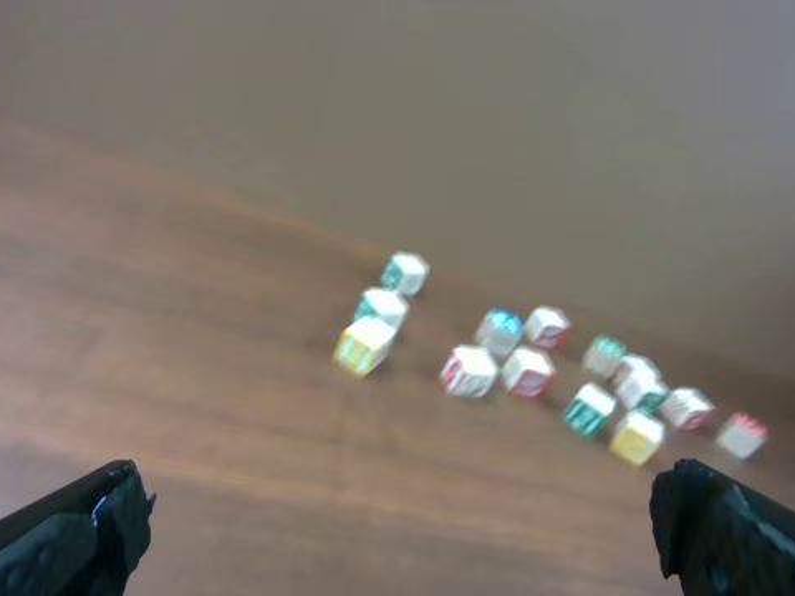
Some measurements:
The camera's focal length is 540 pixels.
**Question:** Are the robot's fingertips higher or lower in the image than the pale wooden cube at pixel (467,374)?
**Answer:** lower

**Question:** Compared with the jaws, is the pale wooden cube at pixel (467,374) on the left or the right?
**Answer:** right

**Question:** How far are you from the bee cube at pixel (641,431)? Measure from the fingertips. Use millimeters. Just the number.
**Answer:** 415

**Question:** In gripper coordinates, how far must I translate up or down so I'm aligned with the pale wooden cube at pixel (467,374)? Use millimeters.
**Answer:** 169 down

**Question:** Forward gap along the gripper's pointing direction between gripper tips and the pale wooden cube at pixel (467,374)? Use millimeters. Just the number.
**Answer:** 286

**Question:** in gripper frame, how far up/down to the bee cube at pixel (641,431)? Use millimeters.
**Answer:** 227 down

